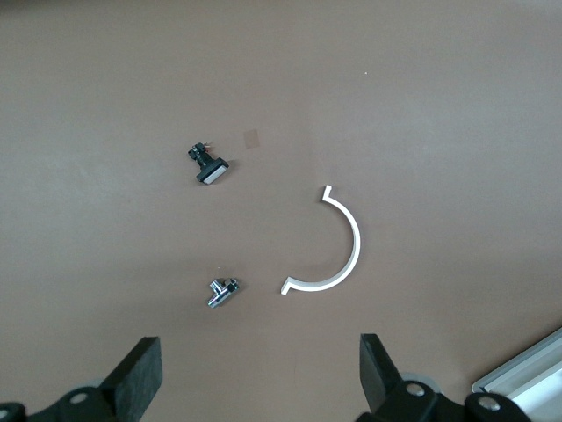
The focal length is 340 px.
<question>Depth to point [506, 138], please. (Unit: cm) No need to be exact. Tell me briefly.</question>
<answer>From the viewpoint of this photo, point [506, 138] is 55cm away.</answer>
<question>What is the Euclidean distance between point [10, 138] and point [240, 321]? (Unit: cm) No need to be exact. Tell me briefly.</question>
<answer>Taking depth into account, point [10, 138] and point [240, 321] are 50cm apart.</answer>
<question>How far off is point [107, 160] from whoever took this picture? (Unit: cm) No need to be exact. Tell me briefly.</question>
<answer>The range from the camera to point [107, 160] is 57cm.</answer>
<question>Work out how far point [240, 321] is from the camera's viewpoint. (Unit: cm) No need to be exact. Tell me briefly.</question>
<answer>From the viewpoint of this photo, point [240, 321] is 58cm away.</answer>
